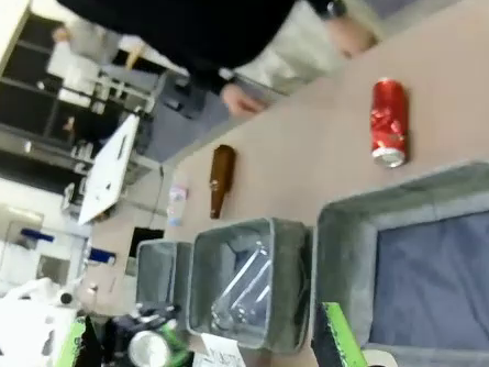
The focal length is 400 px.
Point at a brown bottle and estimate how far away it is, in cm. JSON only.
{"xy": [223, 156], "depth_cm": 100.4}
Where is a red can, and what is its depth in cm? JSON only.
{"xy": [389, 102], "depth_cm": 52.7}
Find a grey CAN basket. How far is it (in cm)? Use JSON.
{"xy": [219, 247], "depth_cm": 88.9}
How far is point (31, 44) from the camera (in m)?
4.941
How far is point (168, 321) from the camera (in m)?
0.533
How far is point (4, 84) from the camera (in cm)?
497.6
